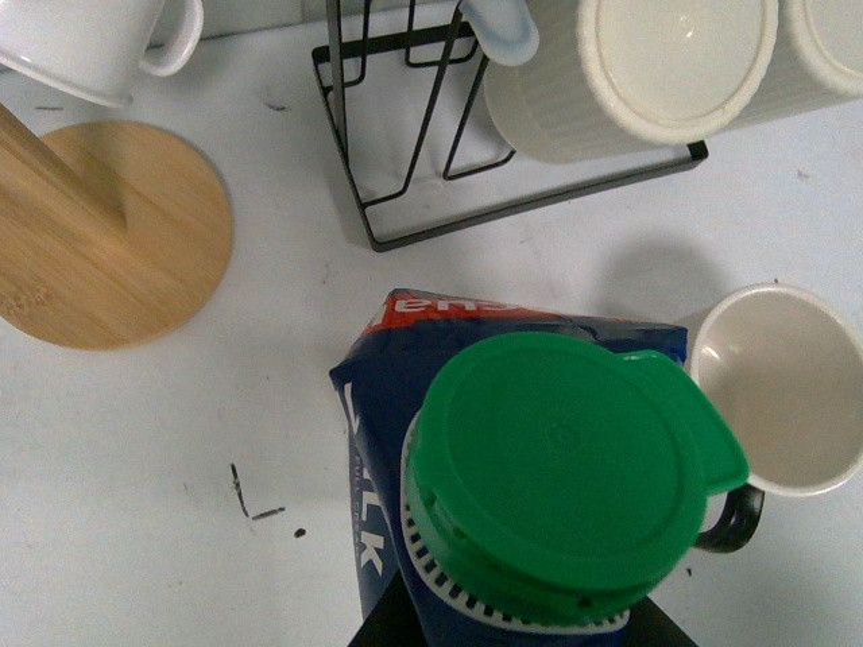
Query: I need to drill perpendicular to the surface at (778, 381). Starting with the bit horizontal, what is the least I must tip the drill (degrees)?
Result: 4°
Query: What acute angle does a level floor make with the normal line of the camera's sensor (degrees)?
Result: 75°
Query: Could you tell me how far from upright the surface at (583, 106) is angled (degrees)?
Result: 12°
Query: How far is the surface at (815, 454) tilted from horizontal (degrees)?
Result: 83°
